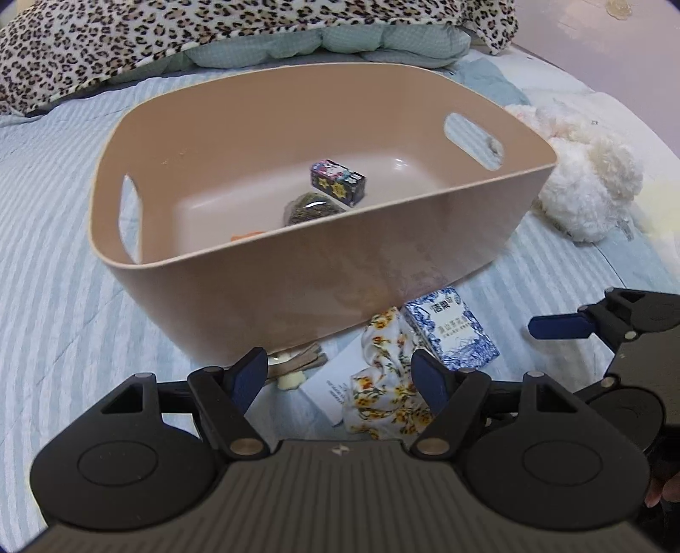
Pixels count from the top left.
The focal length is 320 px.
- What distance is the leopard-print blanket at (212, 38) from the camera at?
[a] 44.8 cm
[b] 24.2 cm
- [a]
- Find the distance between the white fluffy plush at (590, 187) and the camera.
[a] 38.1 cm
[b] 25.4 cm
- [b]
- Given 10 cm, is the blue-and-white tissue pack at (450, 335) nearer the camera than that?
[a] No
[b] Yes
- [a]
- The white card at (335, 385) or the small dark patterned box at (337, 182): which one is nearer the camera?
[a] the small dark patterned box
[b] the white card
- [b]
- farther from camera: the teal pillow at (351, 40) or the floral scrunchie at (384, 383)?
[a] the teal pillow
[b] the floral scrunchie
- [a]
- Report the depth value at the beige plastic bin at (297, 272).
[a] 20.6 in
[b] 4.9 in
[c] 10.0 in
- [b]
